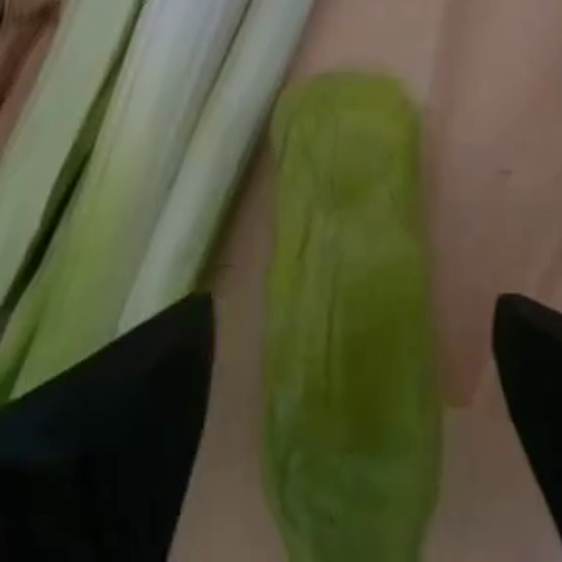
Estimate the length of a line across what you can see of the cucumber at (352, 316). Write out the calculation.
True span ≈ 4.1 cm
Edge pixels: (266, 316), (431, 316)
Span in pixels = 431 - 266 = 165 px
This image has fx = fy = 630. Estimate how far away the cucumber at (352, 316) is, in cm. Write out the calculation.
Depth = focal length · true span / span in pixels = 630 · 4.1 / 165 = 15.7 cm
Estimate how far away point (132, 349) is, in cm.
8.1
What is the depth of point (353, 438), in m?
0.150
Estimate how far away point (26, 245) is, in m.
0.149
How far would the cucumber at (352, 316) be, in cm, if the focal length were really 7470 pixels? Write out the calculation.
Depth = focal length · true span / span in pixels = 7470 · 4.1 / 165 = 185.6 cm
